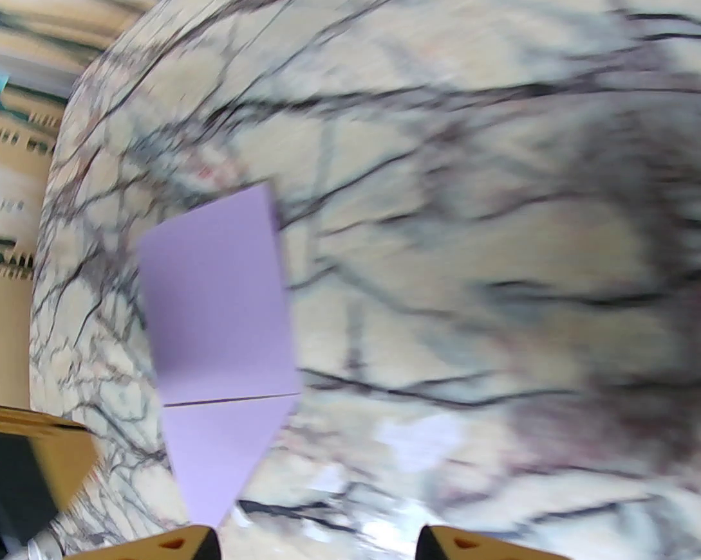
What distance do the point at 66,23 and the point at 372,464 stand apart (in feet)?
2.082

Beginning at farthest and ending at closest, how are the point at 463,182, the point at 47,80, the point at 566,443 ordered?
the point at 47,80
the point at 463,182
the point at 566,443

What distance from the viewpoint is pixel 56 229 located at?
0.438m

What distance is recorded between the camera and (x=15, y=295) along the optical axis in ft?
1.691

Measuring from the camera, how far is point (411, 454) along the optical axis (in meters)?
0.157

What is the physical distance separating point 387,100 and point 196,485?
9.41 inches

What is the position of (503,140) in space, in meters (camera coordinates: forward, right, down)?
(0.150, 0.058, -0.053)

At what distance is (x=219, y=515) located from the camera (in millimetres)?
216

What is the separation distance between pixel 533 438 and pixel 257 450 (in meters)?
0.135

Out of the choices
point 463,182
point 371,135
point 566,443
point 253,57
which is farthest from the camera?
point 253,57

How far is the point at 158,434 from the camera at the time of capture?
0.848 ft

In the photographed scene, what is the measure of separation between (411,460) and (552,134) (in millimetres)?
134

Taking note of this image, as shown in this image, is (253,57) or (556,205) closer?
(556,205)

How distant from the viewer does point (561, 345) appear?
0.131 metres

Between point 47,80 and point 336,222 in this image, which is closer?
point 336,222

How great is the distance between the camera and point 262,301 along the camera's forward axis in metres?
0.212

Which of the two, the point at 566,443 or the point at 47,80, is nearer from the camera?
the point at 566,443

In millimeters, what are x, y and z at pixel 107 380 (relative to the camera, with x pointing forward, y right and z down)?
(309, -200, 81)

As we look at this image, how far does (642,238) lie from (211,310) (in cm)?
21.3

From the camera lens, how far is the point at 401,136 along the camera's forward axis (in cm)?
17.6

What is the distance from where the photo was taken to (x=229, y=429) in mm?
217

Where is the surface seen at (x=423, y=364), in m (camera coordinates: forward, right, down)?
(0.160, 0.027, 0.031)

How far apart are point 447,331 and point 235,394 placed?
120 millimetres
